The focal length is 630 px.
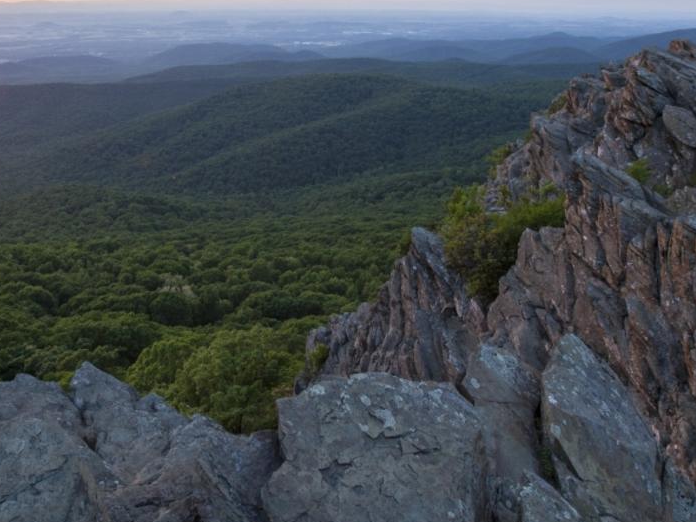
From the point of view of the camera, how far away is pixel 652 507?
9873 millimetres

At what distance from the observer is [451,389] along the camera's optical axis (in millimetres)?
10465

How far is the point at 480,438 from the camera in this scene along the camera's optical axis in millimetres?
9469

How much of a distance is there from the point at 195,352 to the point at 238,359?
4256 millimetres

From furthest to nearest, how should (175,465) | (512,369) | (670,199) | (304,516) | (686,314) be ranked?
(670,199)
(686,314)
(512,369)
(175,465)
(304,516)

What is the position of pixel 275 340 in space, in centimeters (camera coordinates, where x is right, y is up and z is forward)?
(-459, -487, 3908)

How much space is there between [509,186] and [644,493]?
77.6ft

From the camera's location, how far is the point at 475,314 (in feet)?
68.3

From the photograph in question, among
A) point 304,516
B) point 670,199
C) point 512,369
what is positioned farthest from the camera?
point 670,199

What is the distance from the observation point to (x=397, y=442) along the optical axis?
914 centimetres

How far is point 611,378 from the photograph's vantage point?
12.2m

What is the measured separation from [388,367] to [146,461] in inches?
437

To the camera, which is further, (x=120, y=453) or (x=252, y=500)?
(x=120, y=453)

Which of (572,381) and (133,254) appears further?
(133,254)

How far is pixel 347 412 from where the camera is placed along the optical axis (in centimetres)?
947

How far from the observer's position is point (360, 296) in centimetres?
5115

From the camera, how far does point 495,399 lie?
1171 cm

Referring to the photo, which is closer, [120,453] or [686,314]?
[120,453]

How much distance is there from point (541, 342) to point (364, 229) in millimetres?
55294

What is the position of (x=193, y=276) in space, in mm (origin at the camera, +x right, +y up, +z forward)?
(-14994, -1473, 59908)

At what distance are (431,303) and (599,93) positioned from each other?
1743 centimetres

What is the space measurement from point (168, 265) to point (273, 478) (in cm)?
5594

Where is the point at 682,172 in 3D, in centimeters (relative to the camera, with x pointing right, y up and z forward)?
(1098, 298, 2219)
